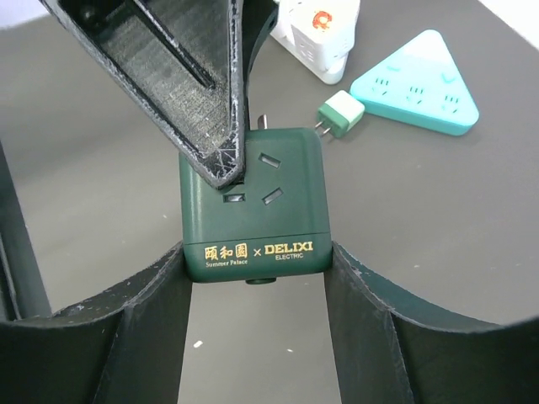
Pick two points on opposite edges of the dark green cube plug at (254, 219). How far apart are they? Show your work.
Physical size ≈ 5.8 cm
Edge pixels: (245, 136), (261, 282)
Size in pixels = √((261 - 245)² + (282 - 136)²) = 147 px
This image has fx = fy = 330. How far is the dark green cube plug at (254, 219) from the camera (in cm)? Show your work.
Distance from the camera = focal length × physical size / size in pixels = 330 × 5.8 / 147 = 13.0 cm
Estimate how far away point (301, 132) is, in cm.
13.7
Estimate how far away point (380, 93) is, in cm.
39.5
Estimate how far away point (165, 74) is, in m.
0.120
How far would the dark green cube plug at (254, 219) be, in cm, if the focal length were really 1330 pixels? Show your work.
Distance from the camera = focal length × physical size / size in pixels = 1330 × 5.8 / 147 = 52.5 cm
